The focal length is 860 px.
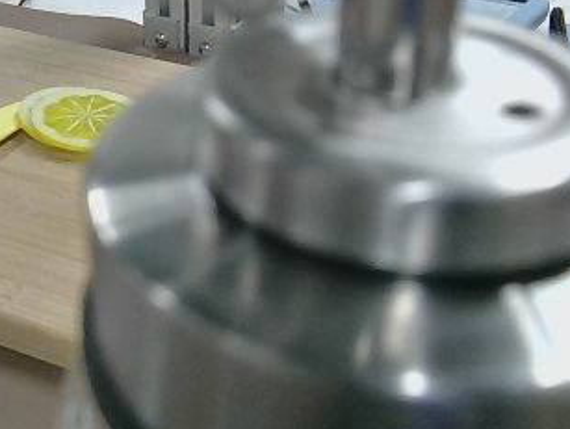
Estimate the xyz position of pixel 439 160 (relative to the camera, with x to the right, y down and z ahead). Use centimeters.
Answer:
(3.9, -1.4, 21.9)

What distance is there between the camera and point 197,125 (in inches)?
10.15

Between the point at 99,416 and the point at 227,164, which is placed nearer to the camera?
the point at 227,164

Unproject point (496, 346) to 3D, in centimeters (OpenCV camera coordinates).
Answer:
(5.0, 3.1, 20.9)

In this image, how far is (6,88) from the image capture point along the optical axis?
0.476 metres

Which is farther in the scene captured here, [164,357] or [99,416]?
[99,416]

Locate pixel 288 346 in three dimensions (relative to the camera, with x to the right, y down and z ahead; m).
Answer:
(0.001, 0.030, 0.198)

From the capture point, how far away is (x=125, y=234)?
0.754 ft

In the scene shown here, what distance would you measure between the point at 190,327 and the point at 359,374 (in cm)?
4.1

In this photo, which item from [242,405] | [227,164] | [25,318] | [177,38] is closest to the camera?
[242,405]

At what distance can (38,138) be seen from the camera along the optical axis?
416 millimetres

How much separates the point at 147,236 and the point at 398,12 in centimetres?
8.6

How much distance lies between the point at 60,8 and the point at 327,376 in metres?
0.819

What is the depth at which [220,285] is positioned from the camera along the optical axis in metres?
0.212

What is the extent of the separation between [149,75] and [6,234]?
171 millimetres

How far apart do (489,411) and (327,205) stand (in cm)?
6.1

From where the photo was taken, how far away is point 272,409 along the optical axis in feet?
0.651

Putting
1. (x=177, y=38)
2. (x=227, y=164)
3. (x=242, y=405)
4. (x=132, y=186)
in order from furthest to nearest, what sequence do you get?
(x=177, y=38)
(x=132, y=186)
(x=227, y=164)
(x=242, y=405)

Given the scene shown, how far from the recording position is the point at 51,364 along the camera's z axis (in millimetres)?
317

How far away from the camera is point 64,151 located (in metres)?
0.416

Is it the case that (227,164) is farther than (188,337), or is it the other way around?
(227,164)

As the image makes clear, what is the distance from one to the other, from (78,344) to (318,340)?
123mm

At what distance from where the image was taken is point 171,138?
0.274 meters
